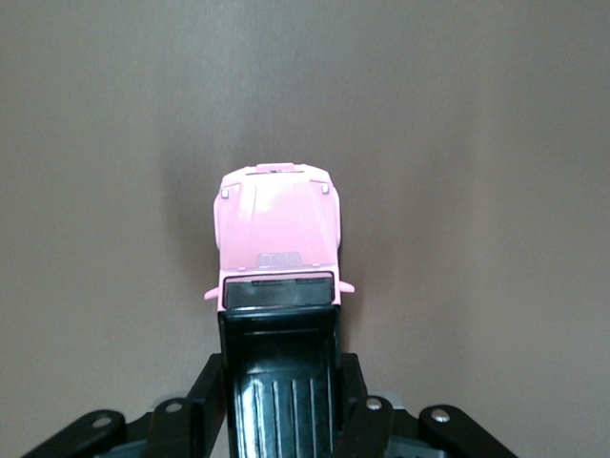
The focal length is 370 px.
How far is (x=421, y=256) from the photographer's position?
177 mm

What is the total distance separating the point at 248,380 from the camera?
0.443ft

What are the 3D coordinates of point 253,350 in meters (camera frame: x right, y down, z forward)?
(-0.020, 0.043, 0.135)

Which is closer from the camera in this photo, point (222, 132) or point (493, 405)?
point (222, 132)

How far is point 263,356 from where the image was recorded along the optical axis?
0.14m

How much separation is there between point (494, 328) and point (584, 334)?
4.8cm

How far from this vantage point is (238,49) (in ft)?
0.53

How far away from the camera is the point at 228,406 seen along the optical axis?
137 mm

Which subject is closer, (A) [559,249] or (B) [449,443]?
(B) [449,443]

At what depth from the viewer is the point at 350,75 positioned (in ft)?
0.55

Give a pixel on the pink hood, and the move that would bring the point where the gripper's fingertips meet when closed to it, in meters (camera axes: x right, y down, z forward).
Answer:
(276, 234), offset (-0.002, -0.062, -0.014)

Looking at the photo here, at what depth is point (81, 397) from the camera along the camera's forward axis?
0.18m

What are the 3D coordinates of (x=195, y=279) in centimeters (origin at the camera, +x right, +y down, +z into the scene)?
(-5.3, 2.2, 17.3)

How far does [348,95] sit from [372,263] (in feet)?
0.26

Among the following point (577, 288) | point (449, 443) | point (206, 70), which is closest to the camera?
point (449, 443)

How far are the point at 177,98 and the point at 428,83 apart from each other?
114 millimetres

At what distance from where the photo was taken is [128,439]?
108 mm

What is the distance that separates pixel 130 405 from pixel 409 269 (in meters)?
0.15
